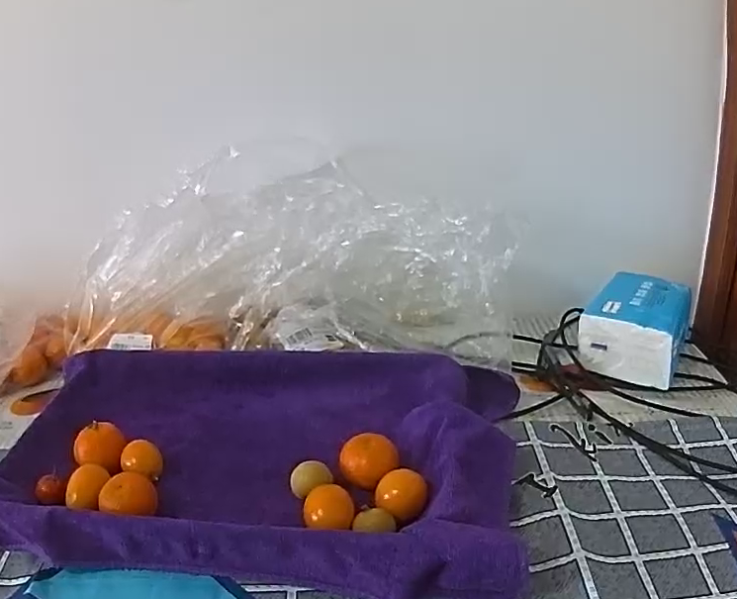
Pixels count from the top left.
<question>Give me the direct distance from pixel 574,472 to the purple towel at 236,414.</question>
<answer>266 millimeters</answer>
<question>Depth of pixel 574,472 from the viewer?</question>
<answer>394 millimeters</answer>
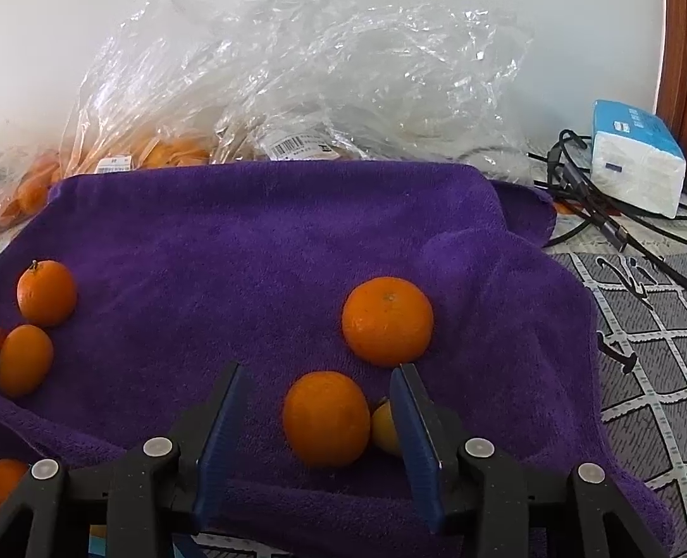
<question>Give me the direct distance from the orange at 327,419 to the purple towel at 260,236.</question>
<answer>148 millimeters</answer>
<question>Depth of the orange at 327,419 from the viewer?</question>
<answer>124 millimeters</answer>
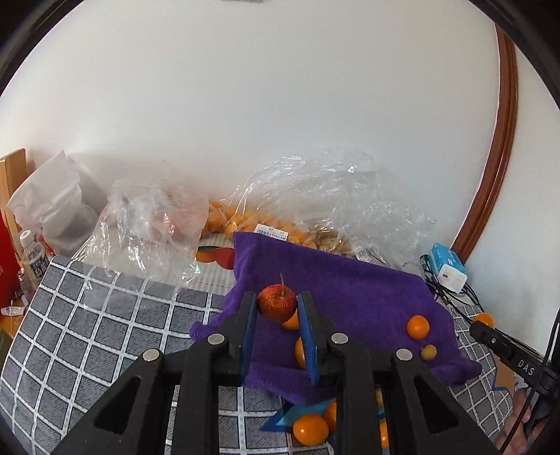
<question>Give me the direct distance from pixel 295,163 to the purple towel at 350,290.</question>
<answer>229 millimeters</answer>
<question>Depth of the small red apple at 276,302 from the viewer?</question>
<answer>116 millimeters</answer>
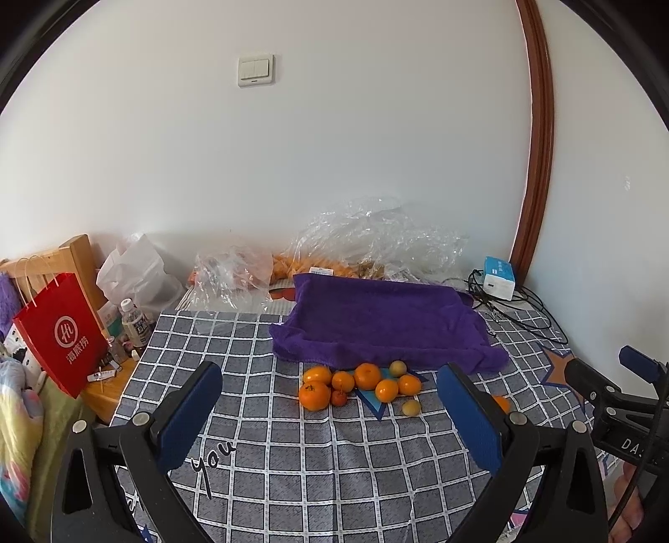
<question>Give me the direct distance from the purple towel at 385,326 to pixel 174,180.</question>
<answer>640 millimeters</answer>
<question>Depth of pixel 363,140 from the viewer?</question>
<answer>536 millimeters</answer>
